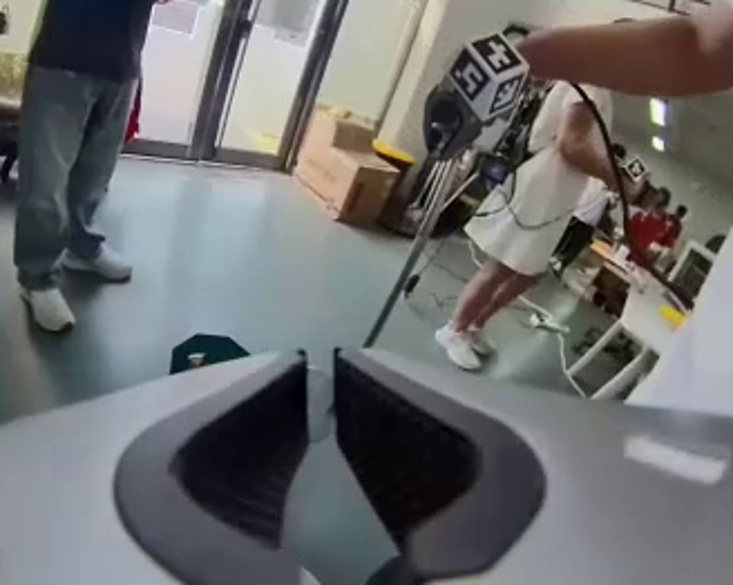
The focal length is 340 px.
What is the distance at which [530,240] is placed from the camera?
4.630ft

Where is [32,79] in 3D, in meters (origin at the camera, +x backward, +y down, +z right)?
(-0.508, -0.520, -0.905)

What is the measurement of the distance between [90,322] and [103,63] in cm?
88.6

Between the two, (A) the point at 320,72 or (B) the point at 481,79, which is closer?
(B) the point at 481,79

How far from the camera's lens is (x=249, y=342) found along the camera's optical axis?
1.294 meters

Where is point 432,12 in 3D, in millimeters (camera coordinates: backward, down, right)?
(-2425, -2524, 732)

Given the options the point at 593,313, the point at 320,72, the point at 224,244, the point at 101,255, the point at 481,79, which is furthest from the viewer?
the point at 593,313

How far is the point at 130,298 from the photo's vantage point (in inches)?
45.28

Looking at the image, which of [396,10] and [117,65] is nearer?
[117,65]

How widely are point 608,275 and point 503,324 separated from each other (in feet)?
5.702

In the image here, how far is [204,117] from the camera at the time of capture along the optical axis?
2.037 metres

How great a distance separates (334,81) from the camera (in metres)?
2.482

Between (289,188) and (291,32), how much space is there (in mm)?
1267

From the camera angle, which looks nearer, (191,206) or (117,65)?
(117,65)

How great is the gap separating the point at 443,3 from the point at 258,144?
85.60 inches

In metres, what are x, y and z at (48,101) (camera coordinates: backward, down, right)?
(-0.557, -0.465, -0.862)

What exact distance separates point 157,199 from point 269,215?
73.0 cm

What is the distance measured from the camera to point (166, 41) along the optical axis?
1.521 m

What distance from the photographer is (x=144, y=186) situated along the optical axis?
1.736m

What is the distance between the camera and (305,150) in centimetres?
260.5

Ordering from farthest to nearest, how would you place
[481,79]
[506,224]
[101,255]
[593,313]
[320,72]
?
[593,313], [320,72], [506,224], [101,255], [481,79]

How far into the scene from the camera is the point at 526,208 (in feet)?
4.511

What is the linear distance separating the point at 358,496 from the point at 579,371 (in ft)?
5.381
